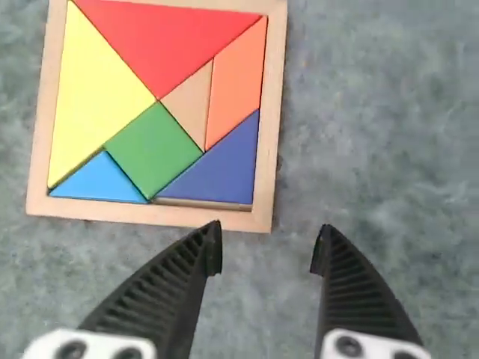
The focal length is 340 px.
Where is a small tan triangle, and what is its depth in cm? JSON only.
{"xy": [191, 101], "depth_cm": 17.1}
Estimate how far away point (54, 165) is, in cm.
16.9
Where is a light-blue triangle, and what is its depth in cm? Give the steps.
Position in the image: (101, 183)
Edges: (97, 199), (101, 152)
Apparent size = √((101 − 97)² + (199 − 152)²) = 47 px
Physical size ≈ 2.3 cm
Distance = focal length × physical size / apparent size = 340 × 2.3 / 47 = 16.6 cm
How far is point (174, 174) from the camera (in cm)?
16.7
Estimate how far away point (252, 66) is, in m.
0.17
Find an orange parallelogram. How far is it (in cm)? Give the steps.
Position in the image: (236, 83)
Edges: (211, 80), (261, 85)
Apparent size = √((261 − 211)² + (85 − 80)²) = 50 px
Physical size ≈ 2.6 cm
Distance = focal length × physical size / apparent size = 340 × 2.6 / 50 = 17.7 cm
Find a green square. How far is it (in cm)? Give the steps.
Position in the image: (153, 149)
Edges: (126, 173), (180, 127)
Apparent size = √((180 − 126)² + (173 − 127)²) = 71 px
Physical size ≈ 3.5 cm
Distance = focal length × physical size / apparent size = 340 × 3.5 / 71 = 16.8 cm
